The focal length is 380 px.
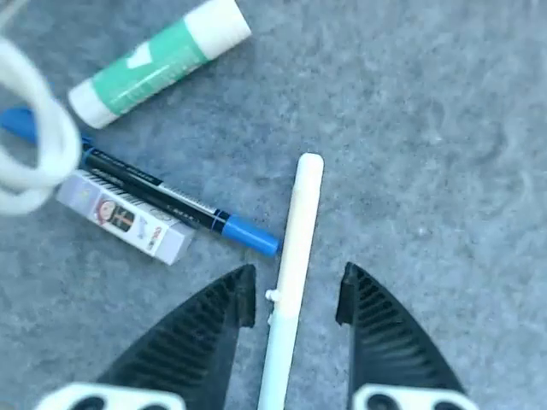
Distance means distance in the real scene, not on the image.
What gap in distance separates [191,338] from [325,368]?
107mm

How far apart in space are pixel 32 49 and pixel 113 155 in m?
0.065

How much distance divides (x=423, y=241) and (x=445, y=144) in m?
0.043

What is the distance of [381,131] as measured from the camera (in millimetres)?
171

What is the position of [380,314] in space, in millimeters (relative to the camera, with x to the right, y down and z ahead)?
(27, 30, 106)

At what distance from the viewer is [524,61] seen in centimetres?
16.3

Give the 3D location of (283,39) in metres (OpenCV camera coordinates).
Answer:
(0.000, -0.074, 0.173)

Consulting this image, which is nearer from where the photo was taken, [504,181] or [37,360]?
[504,181]

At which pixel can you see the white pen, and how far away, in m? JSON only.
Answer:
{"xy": [295, 247], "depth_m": 0.169}

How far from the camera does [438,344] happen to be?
177 millimetres

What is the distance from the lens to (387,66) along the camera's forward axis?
168mm

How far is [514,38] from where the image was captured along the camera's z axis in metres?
0.162

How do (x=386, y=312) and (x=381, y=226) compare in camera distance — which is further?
(x=381, y=226)

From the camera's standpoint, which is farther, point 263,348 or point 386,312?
point 263,348

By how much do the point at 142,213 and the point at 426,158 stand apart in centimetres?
12.7

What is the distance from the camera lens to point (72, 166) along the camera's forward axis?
0.392ft

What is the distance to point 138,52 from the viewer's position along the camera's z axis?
0.535 ft

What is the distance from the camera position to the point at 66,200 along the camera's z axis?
174mm
